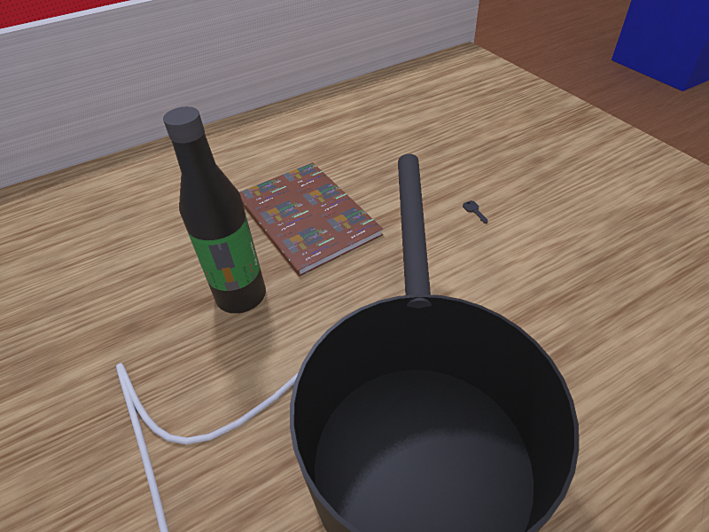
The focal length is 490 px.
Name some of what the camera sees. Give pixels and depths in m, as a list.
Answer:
- book (308, 217): 0.651 m
- pot (432, 410): 0.463 m
- key (474, 208): 0.659 m
- bottle (214, 217): 0.459 m

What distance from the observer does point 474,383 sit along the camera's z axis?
0.475m

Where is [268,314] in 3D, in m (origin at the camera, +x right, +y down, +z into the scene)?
(-0.098, 0.055, 0.557)

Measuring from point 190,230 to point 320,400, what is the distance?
0.667 ft

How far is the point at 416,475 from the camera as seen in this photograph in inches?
16.64

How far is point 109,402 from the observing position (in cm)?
49.0

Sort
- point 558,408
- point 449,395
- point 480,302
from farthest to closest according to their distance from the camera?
1. point 480,302
2. point 449,395
3. point 558,408

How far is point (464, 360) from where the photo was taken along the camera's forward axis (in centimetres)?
46.1

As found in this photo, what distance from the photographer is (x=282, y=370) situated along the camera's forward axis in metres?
0.506

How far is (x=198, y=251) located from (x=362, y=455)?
0.831ft

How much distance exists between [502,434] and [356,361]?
0.147 m

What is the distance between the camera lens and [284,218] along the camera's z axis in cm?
65.2

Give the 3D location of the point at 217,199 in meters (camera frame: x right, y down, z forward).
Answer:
(-0.127, -0.061, 0.455)

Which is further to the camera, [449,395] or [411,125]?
[411,125]

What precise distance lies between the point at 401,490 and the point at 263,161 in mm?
527

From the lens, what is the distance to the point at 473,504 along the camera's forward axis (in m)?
0.405

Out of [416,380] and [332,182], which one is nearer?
[416,380]

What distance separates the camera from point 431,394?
18.69 inches
